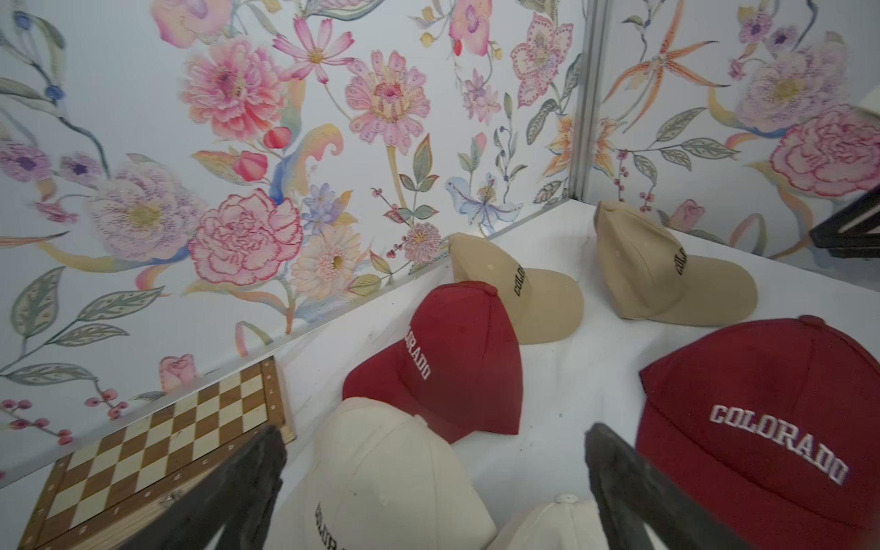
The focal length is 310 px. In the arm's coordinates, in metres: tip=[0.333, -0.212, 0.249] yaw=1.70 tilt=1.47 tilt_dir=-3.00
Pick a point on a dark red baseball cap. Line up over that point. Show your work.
Dark red baseball cap: pixel (447, 375)
Where the gripper would land: below the image
Error right in the image ≈ -0.009 m
Error up in the image ≈ 0.166 m
Image right, in the arm's axes = (cos(yaw), sin(yaw)) = (cos(1.70), sin(1.70)) = (-0.129, 0.992)
Image up, in the arm's axes = (-sin(yaw), cos(yaw)) = (-0.992, -0.129)
Move = error right * image right + error up * image up = -0.009 * (-0.129, 0.992) + 0.166 * (-0.992, -0.129) = (-0.164, -0.030) m
Goal = tip + move = (0.333, -0.212) + (-0.164, -0.030) = (0.169, -0.242) m
Length of the move = sqrt((-0.164)^2 + (-0.030)^2) = 0.167 m
Lined up before the move (within 0.02 m)? 0.167 >= 0.02, so no
